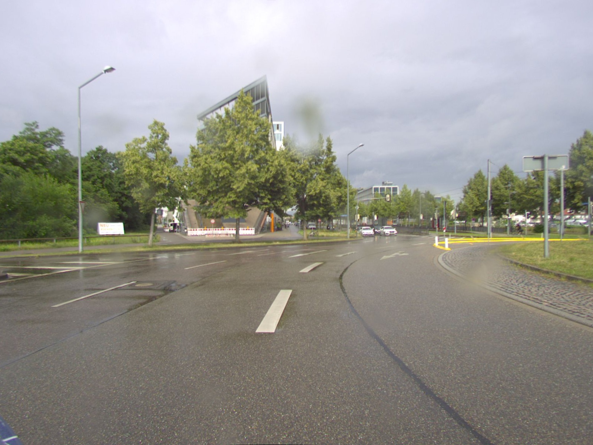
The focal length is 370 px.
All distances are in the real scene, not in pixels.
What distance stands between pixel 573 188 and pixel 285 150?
45903mm

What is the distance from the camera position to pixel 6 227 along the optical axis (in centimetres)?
3165

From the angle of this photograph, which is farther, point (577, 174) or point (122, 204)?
point (122, 204)

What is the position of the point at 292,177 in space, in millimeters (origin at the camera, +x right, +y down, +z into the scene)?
(-454, -4341, 36710)

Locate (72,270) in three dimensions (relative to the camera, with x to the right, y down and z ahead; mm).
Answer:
(-8085, 1695, 12878)

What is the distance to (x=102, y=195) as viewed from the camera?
58100 mm

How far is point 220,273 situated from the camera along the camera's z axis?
36.7 ft

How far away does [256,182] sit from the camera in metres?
30.6

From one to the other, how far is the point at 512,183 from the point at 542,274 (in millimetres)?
76198

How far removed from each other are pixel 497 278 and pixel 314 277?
425 centimetres

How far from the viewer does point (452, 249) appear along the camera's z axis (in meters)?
18.7

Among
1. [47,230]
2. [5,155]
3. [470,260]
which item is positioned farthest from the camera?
[5,155]

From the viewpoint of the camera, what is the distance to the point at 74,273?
39.8ft

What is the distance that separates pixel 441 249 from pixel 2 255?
2559 centimetres

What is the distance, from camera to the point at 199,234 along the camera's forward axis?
177 ft

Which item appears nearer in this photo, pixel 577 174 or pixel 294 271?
pixel 294 271

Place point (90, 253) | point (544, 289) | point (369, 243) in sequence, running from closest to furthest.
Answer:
point (544, 289)
point (90, 253)
point (369, 243)

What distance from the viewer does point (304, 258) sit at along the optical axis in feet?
53.5

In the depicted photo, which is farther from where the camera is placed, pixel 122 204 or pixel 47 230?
pixel 122 204

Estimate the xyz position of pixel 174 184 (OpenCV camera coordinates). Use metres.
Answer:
(-8.50, -2.55, 25.31)

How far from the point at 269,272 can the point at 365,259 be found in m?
4.95

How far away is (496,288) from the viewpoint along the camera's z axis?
25.9 ft

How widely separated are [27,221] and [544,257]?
3744cm
